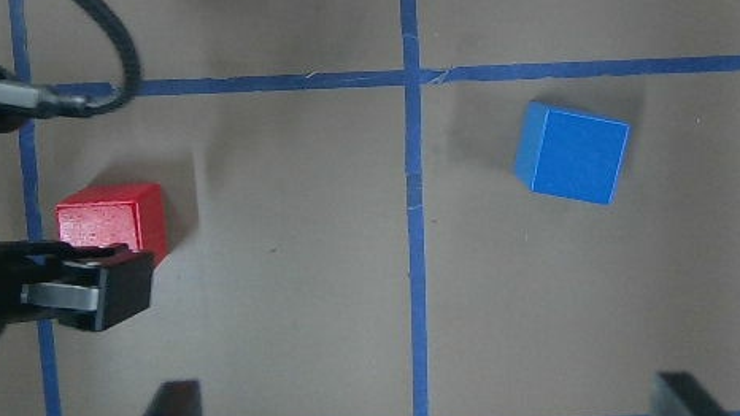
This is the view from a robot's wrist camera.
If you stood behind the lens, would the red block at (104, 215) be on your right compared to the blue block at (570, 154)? no
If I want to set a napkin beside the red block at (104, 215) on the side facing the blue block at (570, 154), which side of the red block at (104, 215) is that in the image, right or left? right
